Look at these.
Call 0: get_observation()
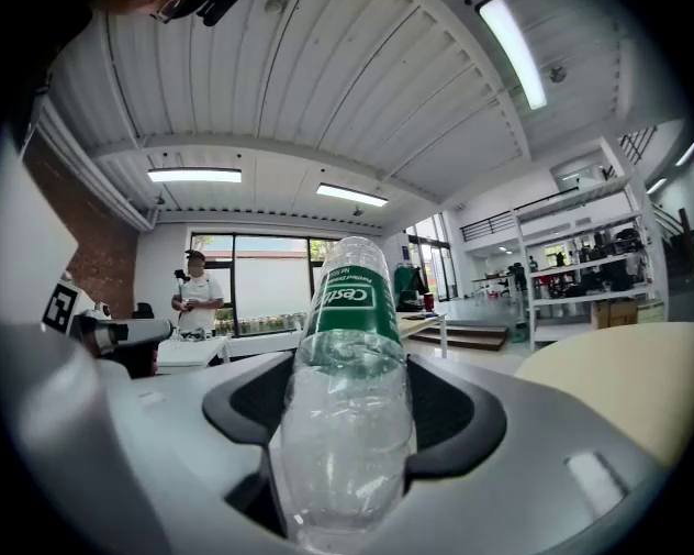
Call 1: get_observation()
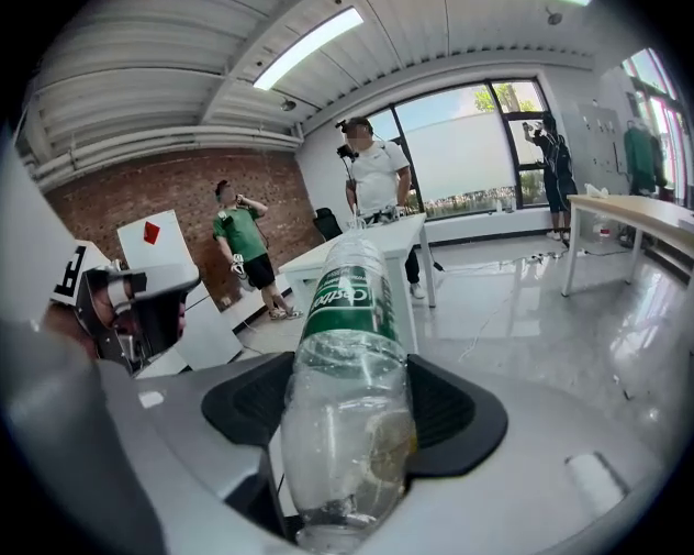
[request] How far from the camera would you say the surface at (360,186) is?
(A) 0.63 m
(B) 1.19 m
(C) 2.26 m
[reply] (B)
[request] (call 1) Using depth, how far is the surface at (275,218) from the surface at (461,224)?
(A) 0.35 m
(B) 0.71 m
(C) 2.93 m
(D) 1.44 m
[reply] (C)
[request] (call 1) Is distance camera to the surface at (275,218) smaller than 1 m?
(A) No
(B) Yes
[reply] (A)
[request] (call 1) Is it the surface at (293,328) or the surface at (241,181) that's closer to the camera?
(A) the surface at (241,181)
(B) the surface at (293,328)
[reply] (B)
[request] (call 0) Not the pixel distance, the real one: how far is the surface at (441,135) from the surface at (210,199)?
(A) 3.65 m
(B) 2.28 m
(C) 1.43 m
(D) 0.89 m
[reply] (A)
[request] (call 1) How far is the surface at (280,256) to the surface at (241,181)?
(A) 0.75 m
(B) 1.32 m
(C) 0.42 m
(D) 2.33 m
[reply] (B)
